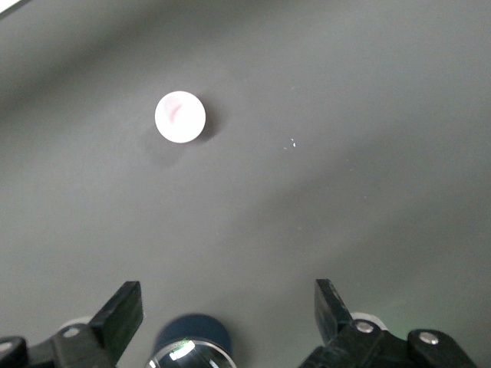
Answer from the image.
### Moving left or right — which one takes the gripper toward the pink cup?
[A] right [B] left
[B]

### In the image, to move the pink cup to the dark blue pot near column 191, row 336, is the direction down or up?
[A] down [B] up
[A]

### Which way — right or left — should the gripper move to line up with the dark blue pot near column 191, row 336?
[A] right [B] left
[B]

